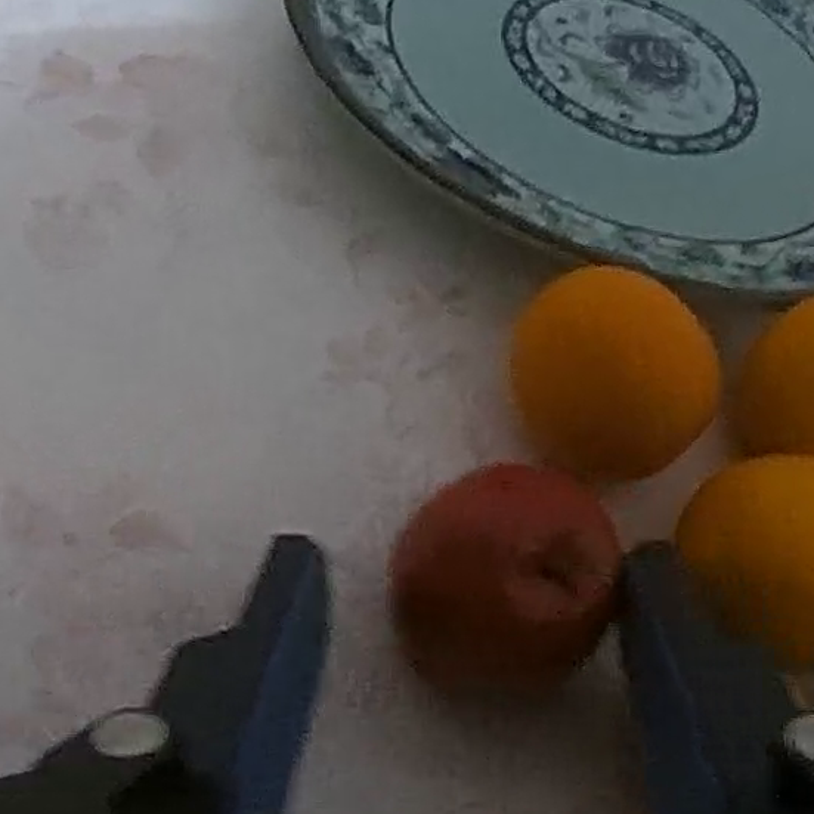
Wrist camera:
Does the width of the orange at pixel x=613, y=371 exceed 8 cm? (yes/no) no
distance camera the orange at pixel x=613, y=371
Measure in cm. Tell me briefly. The estimated depth of the orange at pixel x=613, y=371 from the camera is 13.2 cm.
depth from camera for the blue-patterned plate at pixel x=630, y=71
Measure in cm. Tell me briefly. The distance from the camera to the blue-patterned plate at pixel x=630, y=71 is 21.4 cm.
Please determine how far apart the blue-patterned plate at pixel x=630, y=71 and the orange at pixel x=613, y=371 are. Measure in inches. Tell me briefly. From the blue-patterned plate at pixel x=630, y=71 to the orange at pixel x=613, y=371 it is 4.3 in.
